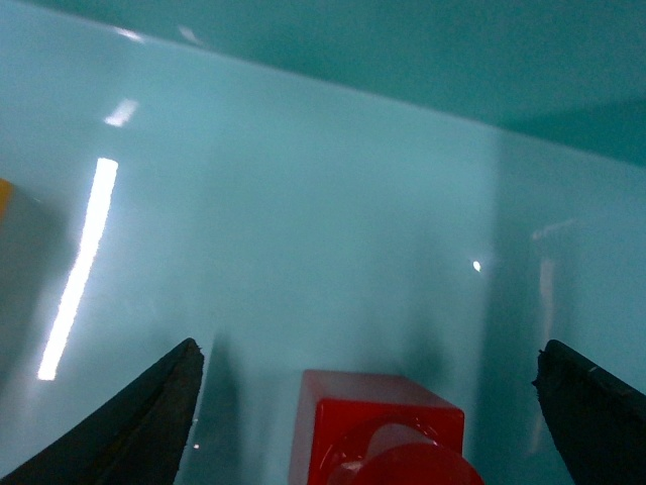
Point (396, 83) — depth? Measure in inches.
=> I'd estimate 4.9 in.
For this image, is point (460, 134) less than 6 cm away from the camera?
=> no
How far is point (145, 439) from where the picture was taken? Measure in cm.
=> Maybe 7.4 cm.
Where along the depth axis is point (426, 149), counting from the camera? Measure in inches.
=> Approximately 5.2 in.
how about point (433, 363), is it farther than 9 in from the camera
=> no
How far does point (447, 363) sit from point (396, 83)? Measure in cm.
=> Looks like 8.7 cm.
